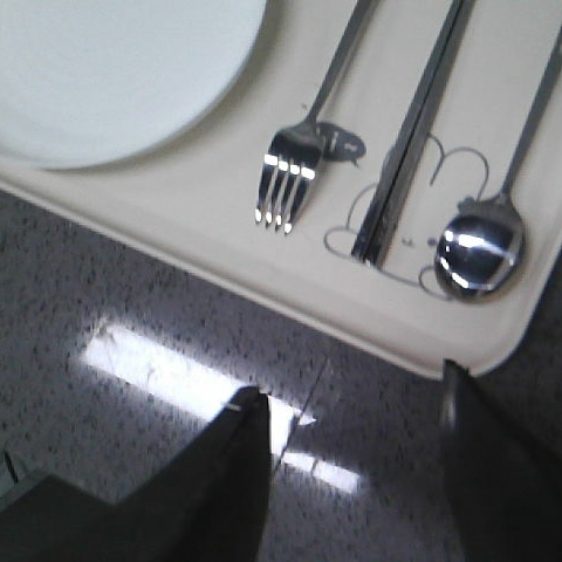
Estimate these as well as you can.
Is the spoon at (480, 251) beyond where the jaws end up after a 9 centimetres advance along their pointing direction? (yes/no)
yes
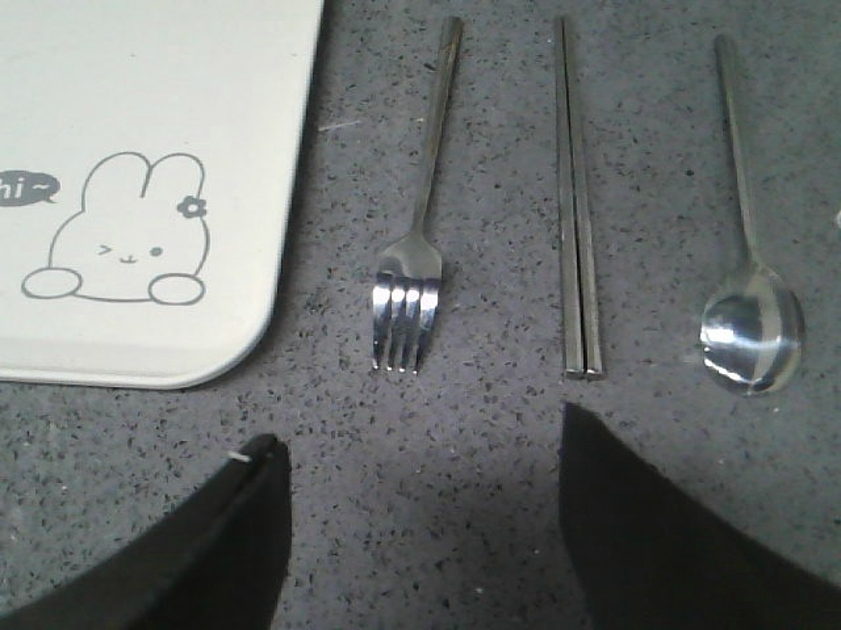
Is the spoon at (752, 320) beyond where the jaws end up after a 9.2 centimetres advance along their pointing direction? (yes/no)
yes
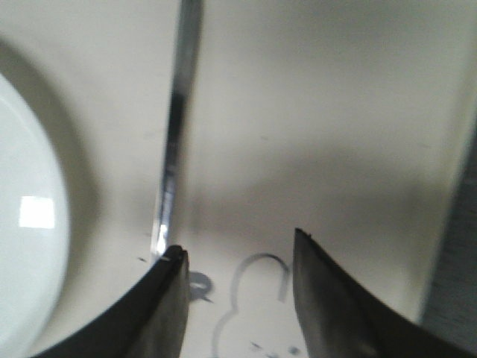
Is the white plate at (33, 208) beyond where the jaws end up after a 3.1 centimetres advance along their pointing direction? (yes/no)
yes
